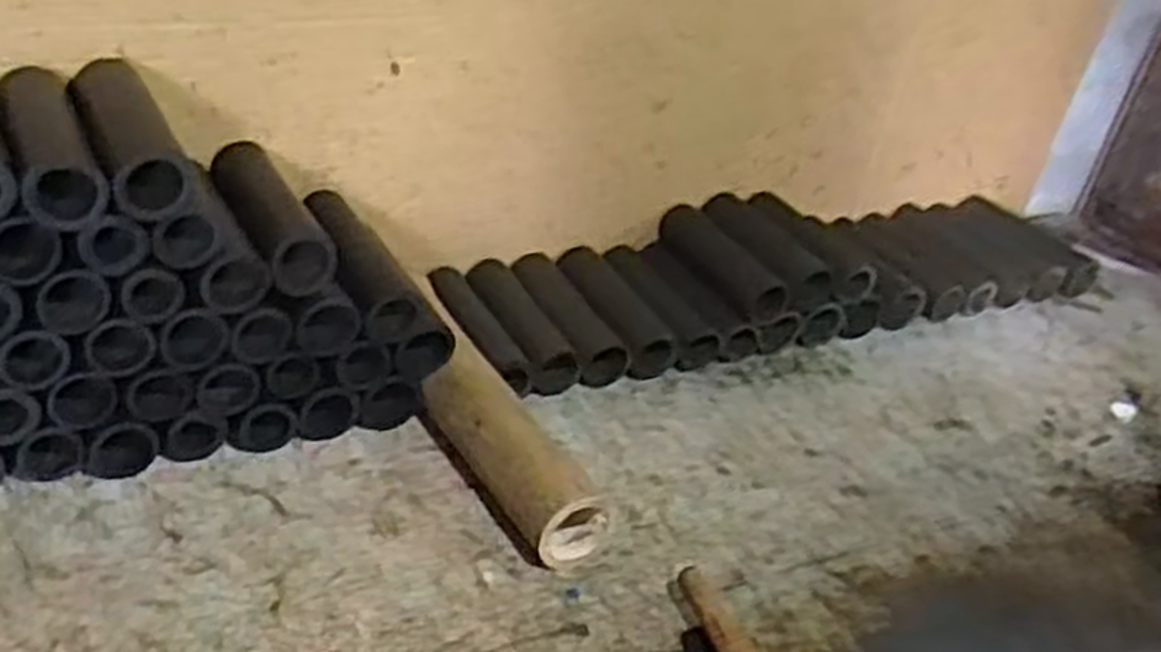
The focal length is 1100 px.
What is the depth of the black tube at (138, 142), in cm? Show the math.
Opposite edges: (98, 60), (169, 219)
Physical size ≈ 13.4 cm
Size in pixels = sqrt((169 - 98)^2 + (219 - 60)^2) = 174 px
Depth = focal length * physical size / size in pixels = 1100 * 13.4 / 174 = 84.7 cm
